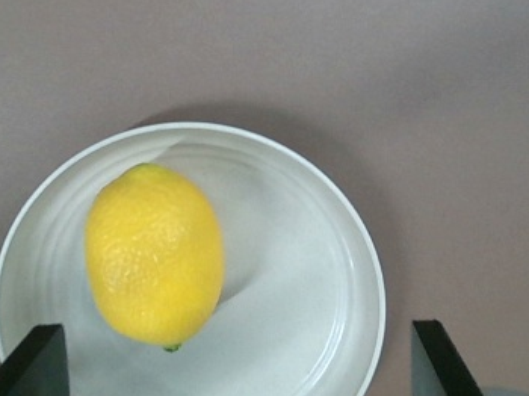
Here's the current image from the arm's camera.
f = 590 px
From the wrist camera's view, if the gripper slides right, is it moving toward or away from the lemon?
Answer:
away from
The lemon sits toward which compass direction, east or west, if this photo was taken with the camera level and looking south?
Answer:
east
